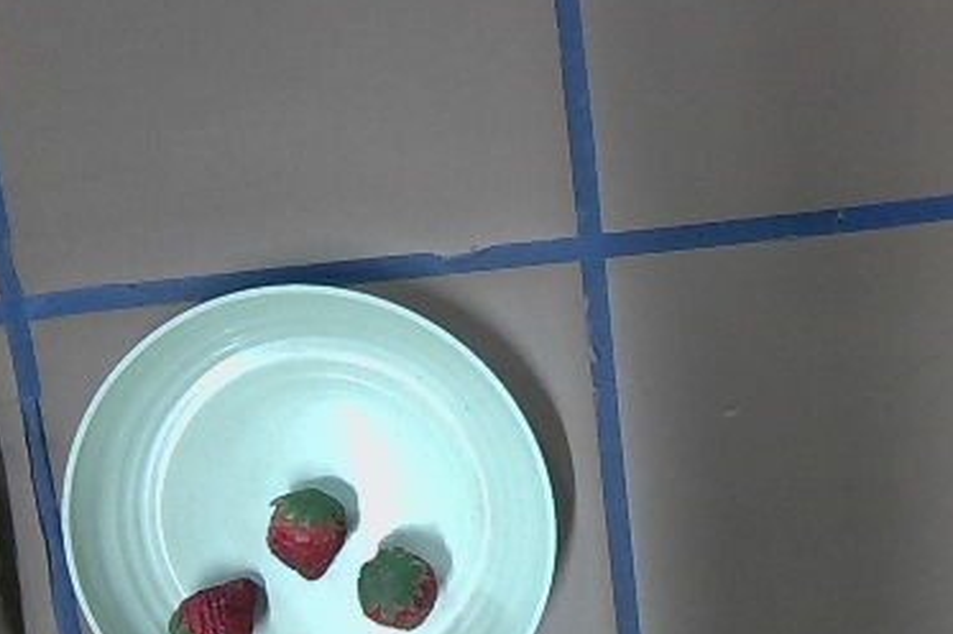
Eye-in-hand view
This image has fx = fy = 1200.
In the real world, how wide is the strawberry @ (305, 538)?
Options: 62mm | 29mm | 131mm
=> 29mm
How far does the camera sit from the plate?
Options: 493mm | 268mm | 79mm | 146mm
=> 493mm
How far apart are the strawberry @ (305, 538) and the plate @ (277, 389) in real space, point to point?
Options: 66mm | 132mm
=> 66mm
